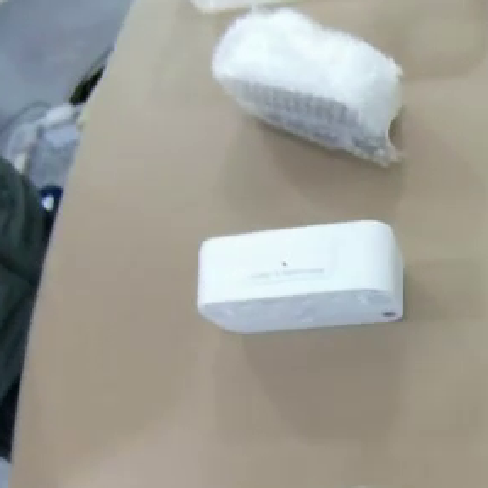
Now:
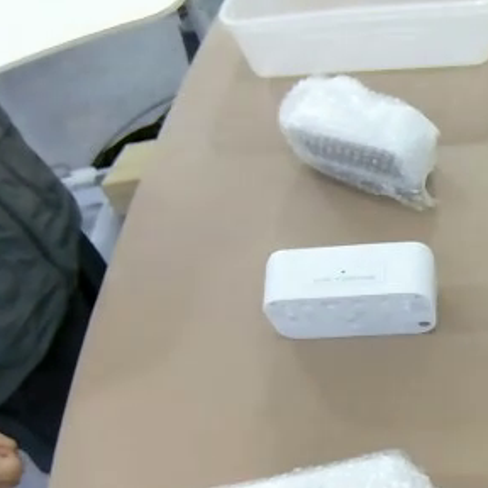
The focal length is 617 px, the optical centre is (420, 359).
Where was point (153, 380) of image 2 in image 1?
[95, 386]
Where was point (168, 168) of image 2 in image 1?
[104, 132]
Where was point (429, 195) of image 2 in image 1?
[394, 147]
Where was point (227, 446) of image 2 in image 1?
[177, 463]
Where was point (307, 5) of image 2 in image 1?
out of view
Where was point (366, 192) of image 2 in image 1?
[320, 145]
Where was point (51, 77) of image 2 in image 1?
[23, 13]
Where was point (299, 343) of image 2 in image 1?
[248, 338]
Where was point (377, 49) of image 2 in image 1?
out of view
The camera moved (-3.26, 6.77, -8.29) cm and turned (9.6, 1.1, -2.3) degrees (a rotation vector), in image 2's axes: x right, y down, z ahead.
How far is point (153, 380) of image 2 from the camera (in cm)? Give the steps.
Same point in image 1: (95, 386)
Lens distortion: too large to triangulate
Estimated depth ≈ 52.2 cm
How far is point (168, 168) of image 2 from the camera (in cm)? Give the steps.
Same point in image 1: (104, 132)
Lens distortion: too large to triangulate
Estimated depth ≈ 64.3 cm
